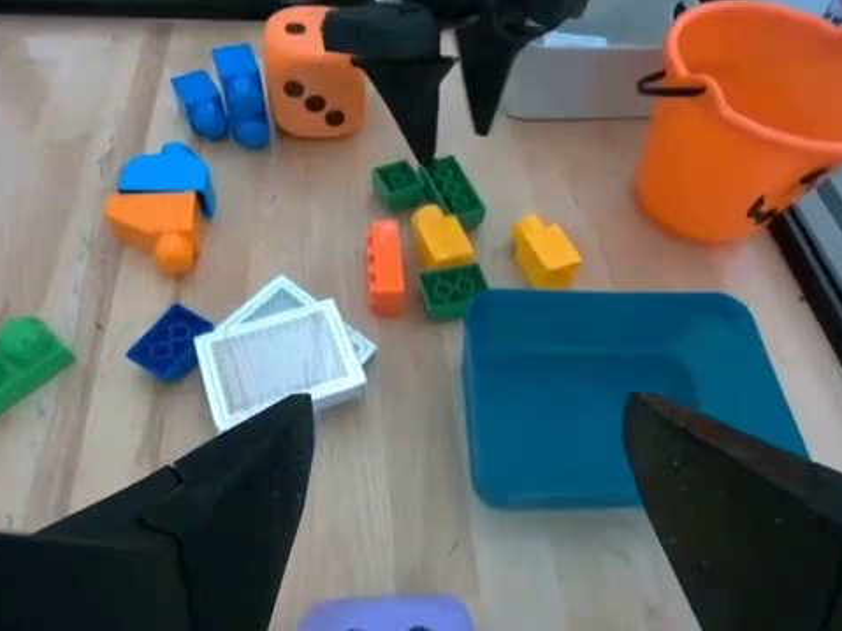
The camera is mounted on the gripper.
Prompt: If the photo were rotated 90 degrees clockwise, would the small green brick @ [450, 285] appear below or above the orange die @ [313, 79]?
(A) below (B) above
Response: A

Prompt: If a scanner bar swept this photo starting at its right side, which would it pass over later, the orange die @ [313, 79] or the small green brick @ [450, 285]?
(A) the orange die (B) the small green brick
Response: A

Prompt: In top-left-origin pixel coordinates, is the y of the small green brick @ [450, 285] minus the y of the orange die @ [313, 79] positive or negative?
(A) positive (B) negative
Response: A

